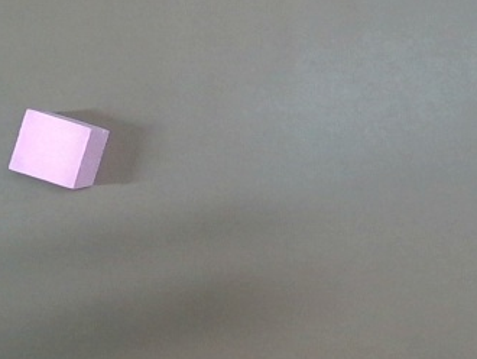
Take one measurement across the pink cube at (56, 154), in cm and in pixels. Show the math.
Physical span ~ 6.0 cm
Opposite edges: (49, 182), (67, 119)
Apparent span = sqrt((67 - 49)**2 + (182 - 119)**2) = 66 px
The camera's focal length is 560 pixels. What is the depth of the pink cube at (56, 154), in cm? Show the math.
Depth = focal length * physical span / apparent span = 560 * 6.0 / 66 = 50.9 cm
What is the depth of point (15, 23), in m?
0.567
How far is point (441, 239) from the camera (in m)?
0.584
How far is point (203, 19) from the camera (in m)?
0.570
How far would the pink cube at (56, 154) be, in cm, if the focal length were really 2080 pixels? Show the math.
Depth = focal length * physical span / apparent span = 2080 * 6.0 / 66 = 189.1 cm
